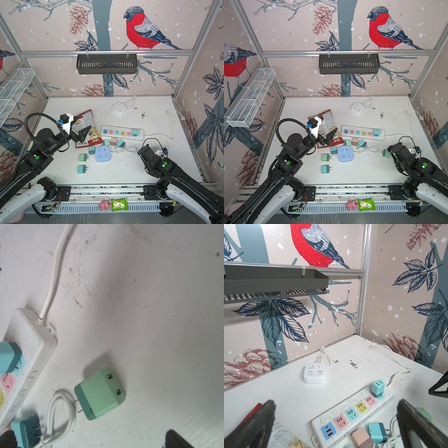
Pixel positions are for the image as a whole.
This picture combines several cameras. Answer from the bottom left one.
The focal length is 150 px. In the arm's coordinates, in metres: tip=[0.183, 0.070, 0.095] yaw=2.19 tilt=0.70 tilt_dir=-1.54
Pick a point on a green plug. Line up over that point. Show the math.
Green plug: at (100, 393)
Going straight down, the gripper lands at: (134, 392)
Gap right in the image ≈ -0.027 m
Gap up in the image ≈ 0.001 m
Image right, in the arm's axes = (cos(yaw), sin(yaw)) = (cos(2.19), sin(2.19)) = (-0.580, 0.814)
Image up, in the arm's axes = (-sin(yaw), cos(yaw)) = (-0.814, -0.580)
Move = gap right × image right + gap up × image up = -0.027 × (-0.580, 0.814) + 0.001 × (-0.814, -0.580) = (0.015, -0.023) m
Goal = tip + move = (0.183, 0.070) + (0.015, -0.023) = (0.198, 0.047) m
Distance to move = √(0.015² + (-0.023)²) = 0.027 m
Lined up before moving (within 0.02 m)? 0.027 ≥ 0.02, so no
